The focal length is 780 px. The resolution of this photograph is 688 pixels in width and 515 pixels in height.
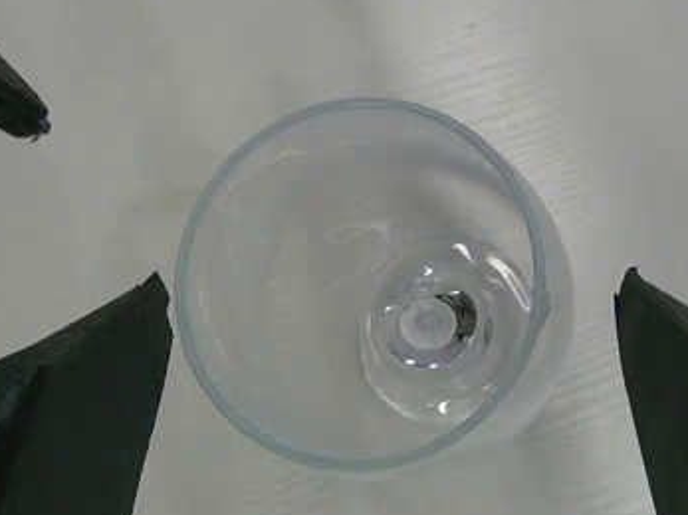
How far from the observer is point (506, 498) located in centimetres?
30.5

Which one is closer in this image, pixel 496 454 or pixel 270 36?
pixel 496 454

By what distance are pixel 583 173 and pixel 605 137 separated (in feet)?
0.060

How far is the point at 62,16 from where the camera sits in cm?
38.2

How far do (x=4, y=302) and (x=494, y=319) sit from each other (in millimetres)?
219

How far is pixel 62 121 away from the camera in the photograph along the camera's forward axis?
0.373 meters

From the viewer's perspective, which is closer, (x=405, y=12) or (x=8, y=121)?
(x=8, y=121)

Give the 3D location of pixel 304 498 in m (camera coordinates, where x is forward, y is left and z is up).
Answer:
(0.322, 0.015, -0.096)

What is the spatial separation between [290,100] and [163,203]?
7.3 cm

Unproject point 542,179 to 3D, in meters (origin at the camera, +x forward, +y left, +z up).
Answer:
(0.320, -0.084, 0.033)

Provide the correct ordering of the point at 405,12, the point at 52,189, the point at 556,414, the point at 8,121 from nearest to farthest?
the point at 8,121 → the point at 556,414 → the point at 405,12 → the point at 52,189

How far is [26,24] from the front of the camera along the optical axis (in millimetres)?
386

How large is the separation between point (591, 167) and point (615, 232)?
0.029 m

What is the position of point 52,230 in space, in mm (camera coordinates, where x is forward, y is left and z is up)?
(365, 131, 13)

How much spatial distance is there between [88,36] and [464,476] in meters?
0.265

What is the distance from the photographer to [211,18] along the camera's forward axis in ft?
1.197

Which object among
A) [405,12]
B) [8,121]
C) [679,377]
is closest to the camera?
[679,377]

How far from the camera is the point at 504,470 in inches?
12.06

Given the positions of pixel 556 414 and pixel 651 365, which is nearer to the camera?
pixel 651 365

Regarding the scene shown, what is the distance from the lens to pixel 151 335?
145 mm

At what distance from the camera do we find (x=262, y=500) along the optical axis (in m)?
0.326

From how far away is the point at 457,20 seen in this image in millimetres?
339

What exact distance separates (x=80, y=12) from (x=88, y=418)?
12.22 inches
